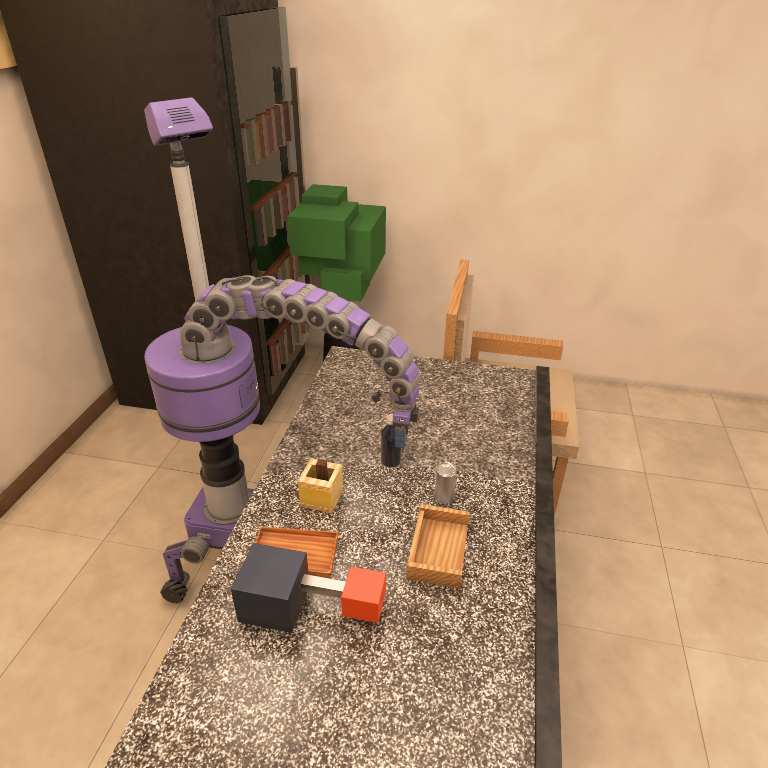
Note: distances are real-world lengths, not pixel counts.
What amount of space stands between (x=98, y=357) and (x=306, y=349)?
4.256 feet

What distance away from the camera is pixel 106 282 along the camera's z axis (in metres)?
3.111

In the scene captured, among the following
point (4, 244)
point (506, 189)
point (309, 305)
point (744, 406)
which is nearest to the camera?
point (309, 305)

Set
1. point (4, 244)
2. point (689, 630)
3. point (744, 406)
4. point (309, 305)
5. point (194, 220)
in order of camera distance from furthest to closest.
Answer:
1. point (744, 406)
2. point (4, 244)
3. point (689, 630)
4. point (194, 220)
5. point (309, 305)

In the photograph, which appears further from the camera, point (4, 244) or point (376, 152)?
point (376, 152)

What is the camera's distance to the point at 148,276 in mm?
3036

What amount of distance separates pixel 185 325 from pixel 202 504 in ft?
2.850

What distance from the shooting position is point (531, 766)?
120.8 cm

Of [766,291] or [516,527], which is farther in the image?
[766,291]

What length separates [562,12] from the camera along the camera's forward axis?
2808 millimetres

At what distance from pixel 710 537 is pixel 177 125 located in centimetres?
276.7

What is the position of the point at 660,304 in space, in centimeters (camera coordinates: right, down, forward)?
(160.3, -46.1, 349.2)

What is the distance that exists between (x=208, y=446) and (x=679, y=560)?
2.093 meters

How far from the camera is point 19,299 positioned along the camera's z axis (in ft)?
9.331

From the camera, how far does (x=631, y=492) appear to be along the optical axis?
303.1 centimetres

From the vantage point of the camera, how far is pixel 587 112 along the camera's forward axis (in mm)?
3018

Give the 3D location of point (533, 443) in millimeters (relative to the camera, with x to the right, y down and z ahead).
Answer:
(503, 200, 2027)

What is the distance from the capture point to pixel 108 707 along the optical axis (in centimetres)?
213.4

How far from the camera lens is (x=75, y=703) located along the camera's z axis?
2145 millimetres

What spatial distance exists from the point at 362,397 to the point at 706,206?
2215 mm

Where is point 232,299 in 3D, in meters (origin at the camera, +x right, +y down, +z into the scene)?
(-0.453, -0.253, 1.802)

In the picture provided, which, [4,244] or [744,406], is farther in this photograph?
[744,406]

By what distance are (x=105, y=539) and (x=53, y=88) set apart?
199.5 cm
